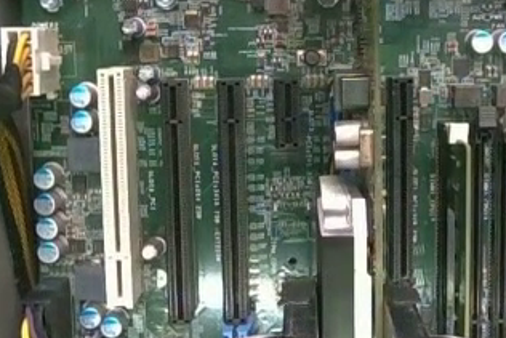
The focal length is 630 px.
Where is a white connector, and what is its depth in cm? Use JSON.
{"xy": [117, 82], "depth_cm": 21.8}
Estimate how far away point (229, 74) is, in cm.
23.2
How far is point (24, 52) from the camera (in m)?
0.204
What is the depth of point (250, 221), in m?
0.236
